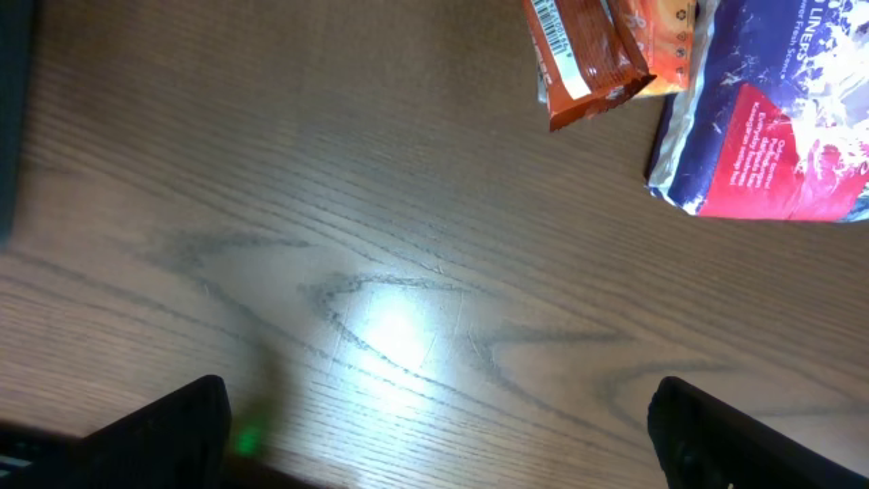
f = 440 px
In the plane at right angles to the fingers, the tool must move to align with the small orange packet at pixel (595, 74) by 7.3 centimetres to the right and 5.4 centimetres up.
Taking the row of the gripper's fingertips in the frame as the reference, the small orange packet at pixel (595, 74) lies above it.
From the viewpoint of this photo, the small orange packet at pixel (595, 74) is 20.1 centimetres away.
